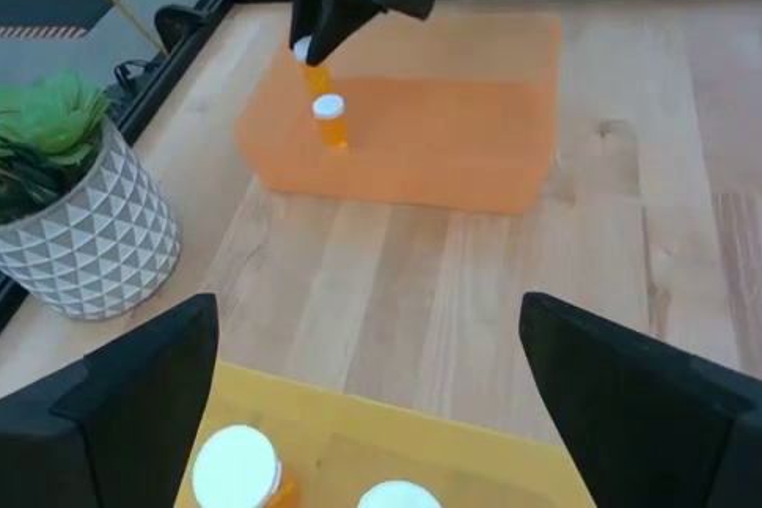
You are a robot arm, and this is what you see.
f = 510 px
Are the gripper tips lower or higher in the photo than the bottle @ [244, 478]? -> higher
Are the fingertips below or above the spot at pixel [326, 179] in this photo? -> below
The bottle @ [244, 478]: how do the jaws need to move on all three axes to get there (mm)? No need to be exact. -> left by 51; down by 148; forward by 99
